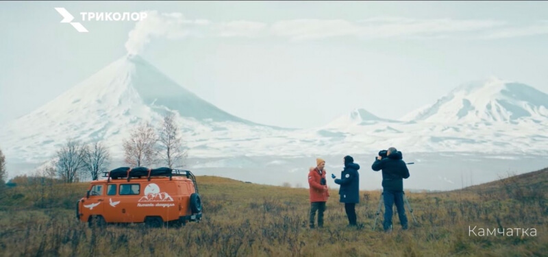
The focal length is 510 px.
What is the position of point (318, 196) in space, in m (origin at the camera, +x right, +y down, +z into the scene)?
(1.28, 1.94, 14.67)

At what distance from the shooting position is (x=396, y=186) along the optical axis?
43.8 feet

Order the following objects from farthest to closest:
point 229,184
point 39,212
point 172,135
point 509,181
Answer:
point 172,135, point 229,184, point 509,181, point 39,212

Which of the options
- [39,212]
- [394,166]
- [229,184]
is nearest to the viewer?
[394,166]

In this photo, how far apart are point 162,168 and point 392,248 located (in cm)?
825

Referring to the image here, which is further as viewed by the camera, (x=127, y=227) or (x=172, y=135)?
(x=172, y=135)

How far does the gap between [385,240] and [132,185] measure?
858 centimetres

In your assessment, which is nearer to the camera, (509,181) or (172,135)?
(509,181)

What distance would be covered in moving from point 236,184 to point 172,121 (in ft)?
65.1

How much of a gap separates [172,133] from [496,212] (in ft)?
168

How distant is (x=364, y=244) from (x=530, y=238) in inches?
131

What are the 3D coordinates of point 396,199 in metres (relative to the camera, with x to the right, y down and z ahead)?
(3.23, 1.85, 13.50)

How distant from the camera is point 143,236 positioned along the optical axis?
11773 millimetres

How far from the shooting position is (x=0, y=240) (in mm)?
11859

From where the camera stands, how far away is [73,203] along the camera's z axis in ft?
100

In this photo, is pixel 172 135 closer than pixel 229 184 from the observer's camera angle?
No

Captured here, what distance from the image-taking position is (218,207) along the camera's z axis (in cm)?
2448

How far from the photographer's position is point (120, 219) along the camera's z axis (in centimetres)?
1625

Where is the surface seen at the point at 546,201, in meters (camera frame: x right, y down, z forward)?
(10.26, 2.76, 19.38)

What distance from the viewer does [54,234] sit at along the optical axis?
11.7 m

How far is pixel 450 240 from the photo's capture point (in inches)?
430

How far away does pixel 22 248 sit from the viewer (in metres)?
10.2

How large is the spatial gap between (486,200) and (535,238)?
44.3 feet
